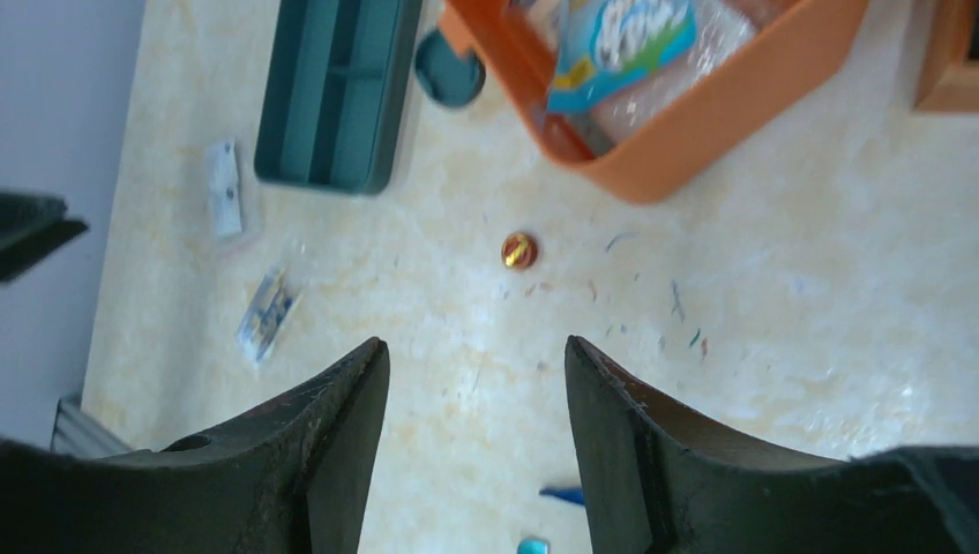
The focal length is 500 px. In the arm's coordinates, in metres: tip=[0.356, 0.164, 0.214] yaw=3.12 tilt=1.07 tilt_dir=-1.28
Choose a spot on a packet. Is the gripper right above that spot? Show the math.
Packet: pixel (623, 37)
Going straight down, the gripper lands at: (633, 345)
Offset right in the image ≈ 0.017 m
Offset up in the image ≈ 0.165 m
Image right, in the arm's axes = (cos(yaw), sin(yaw)) = (cos(3.12), sin(3.12)) = (-1.000, 0.022)
Image up, in the arm's axes = (-sin(yaw), cos(yaw)) = (-0.022, -1.000)
Move = offset right × image right + offset up × image up = 0.017 × (-1.000, 0.022) + 0.165 × (-0.022, -1.000) = (-0.021, -0.165) m
New position = tip + move = (0.356, 0.164) + (-0.021, -0.165) = (0.335, -0.001) m
Distance to move = √((-0.021)² + (-0.165)²) = 0.166 m
Lined up (within 0.02 m)? 0.166 ≥ 0.02, so no
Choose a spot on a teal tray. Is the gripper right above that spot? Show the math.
Teal tray: pixel (344, 39)
Going straight down, the gripper lands at: (633, 345)
Offset right in the image ≈ -0.246 m
Offset up in the image ≈ 0.274 m
Image right, in the arm's axes = (cos(yaw), sin(yaw)) = (cos(3.12), sin(3.12)) = (-1.000, 0.022)
Image up, in the arm's axes = (-sin(yaw), cos(yaw)) = (-0.022, -1.000)
Move = offset right × image right + offset up × image up = -0.246 × (-1.000, 0.022) + 0.274 × (-0.022, -1.000) = (0.240, -0.279) m
New position = tip + move = (0.356, 0.164) + (0.240, -0.279) = (0.596, -0.115) m
Distance to move = √(0.240² + (-0.279)²) = 0.368 m
Lined up (within 0.02 m)? 0.368 ≥ 0.02, so no
